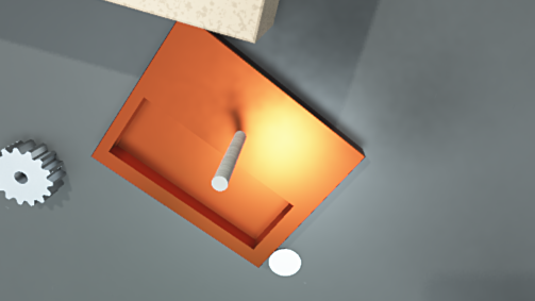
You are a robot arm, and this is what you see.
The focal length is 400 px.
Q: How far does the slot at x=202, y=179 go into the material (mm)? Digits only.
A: 11
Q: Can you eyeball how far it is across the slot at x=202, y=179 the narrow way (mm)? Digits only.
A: 41
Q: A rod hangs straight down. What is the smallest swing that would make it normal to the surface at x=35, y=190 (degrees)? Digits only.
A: 0
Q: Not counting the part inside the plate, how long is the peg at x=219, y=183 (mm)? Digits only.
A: 61
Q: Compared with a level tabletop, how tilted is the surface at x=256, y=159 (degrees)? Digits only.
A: 0
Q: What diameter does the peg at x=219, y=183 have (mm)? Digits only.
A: 7
